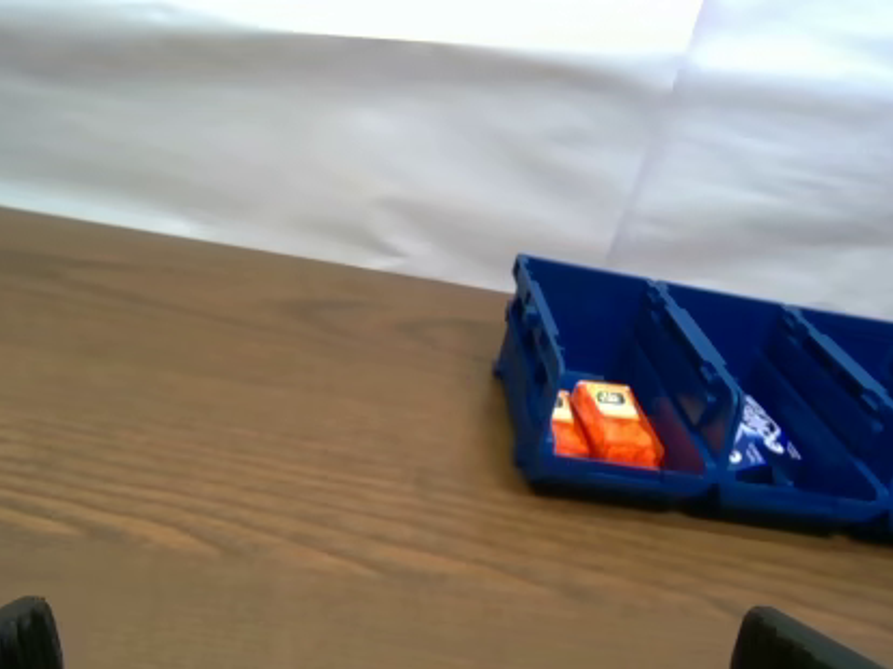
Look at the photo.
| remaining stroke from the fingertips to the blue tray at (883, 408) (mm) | 280 |
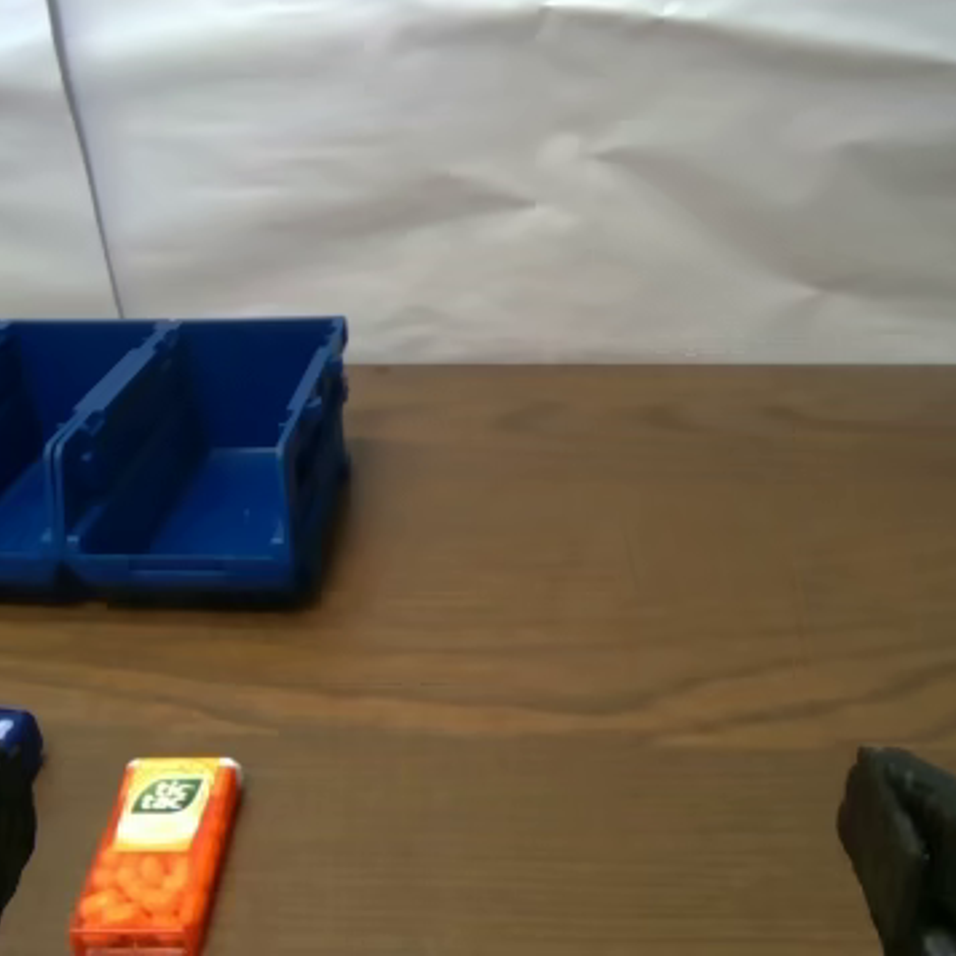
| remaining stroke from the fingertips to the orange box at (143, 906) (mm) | 86 |
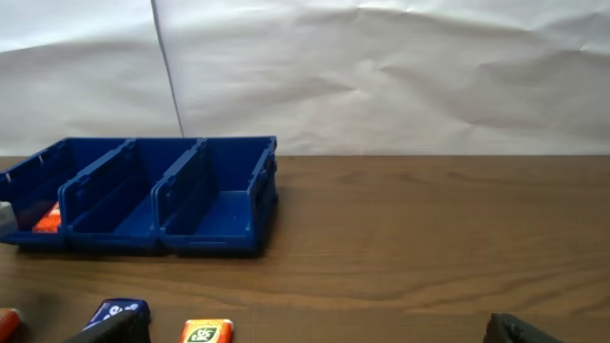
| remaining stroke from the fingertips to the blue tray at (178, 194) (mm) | 271 |
